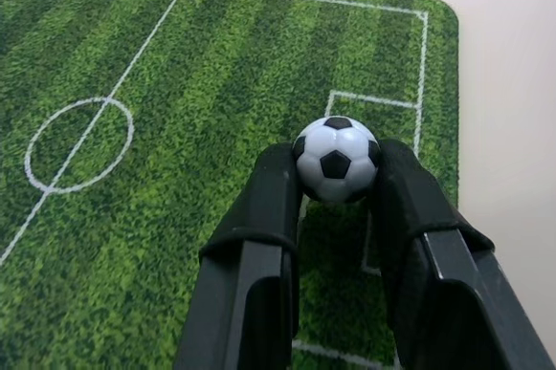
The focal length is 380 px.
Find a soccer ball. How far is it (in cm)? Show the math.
Pixel: (337, 152)
Endpoints: (336, 117), (336, 202)
Span in pixels = 202 - 117 = 85 px
Real span ≈ 2.0 cm
Distance from the camera = focal length * real span / span in pixels = 380 * 2.0 / 85 = 8.9 cm
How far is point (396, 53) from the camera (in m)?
0.151
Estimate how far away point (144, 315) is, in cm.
9.7
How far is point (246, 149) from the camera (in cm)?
12.6
